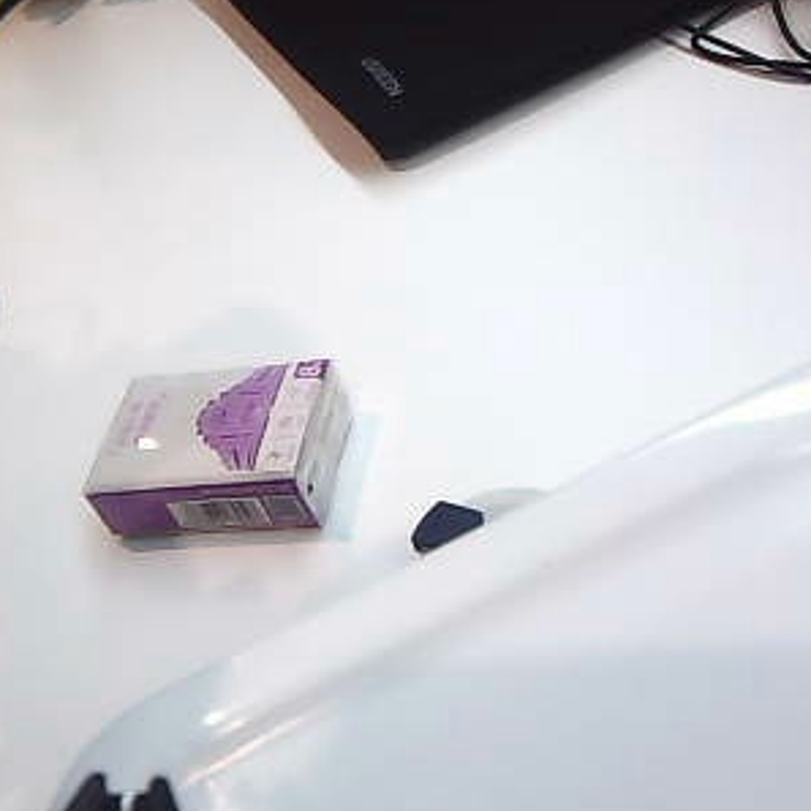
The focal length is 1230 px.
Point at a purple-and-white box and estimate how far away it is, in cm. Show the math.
Location: (235, 447)
Endpoints: (100, 453), (344, 442)
Size in pixels = √((344 − 100)² + (453 − 442)²) = 244 px
True size ≈ 8.0 cm
Depth = focal length × true size ÷ size in pixels = 1230 × 8.0 ÷ 244 = 40.3 cm
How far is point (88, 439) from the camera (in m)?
0.46
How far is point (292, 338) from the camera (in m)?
0.47
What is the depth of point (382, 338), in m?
0.45
